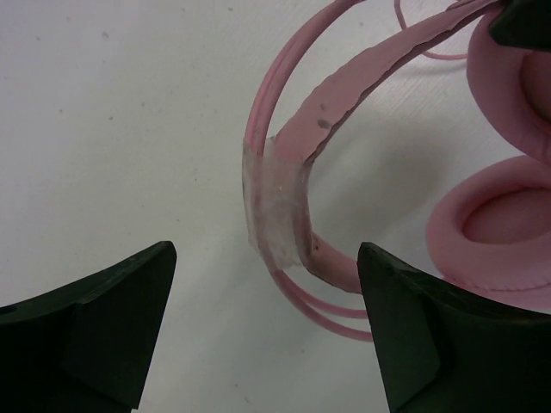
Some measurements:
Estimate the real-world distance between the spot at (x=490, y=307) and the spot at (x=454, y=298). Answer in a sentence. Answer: As the crow flies, the spot at (x=490, y=307) to the spot at (x=454, y=298) is 0.008 meters.
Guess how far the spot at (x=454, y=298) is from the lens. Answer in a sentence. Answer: By my estimate, the spot at (x=454, y=298) is 0.079 meters from the camera.
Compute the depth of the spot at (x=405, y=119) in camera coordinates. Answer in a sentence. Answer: Seen from the camera, the spot at (x=405, y=119) lies at a depth of 0.316 meters.
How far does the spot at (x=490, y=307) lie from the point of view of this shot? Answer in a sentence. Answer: The image puts the spot at (x=490, y=307) at a depth of 0.072 meters.
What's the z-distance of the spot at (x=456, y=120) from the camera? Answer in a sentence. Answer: The camera's distance to the spot at (x=456, y=120) comes out to 0.308 meters.
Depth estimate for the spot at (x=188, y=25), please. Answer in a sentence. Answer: The camera's distance to the spot at (x=188, y=25) comes out to 0.337 meters.
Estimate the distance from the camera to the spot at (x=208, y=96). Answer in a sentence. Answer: The spot at (x=208, y=96) appears at a camera distance of 0.344 meters.
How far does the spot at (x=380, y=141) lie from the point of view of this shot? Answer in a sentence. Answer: The spot at (x=380, y=141) has a depth from the camera of 0.322 meters.
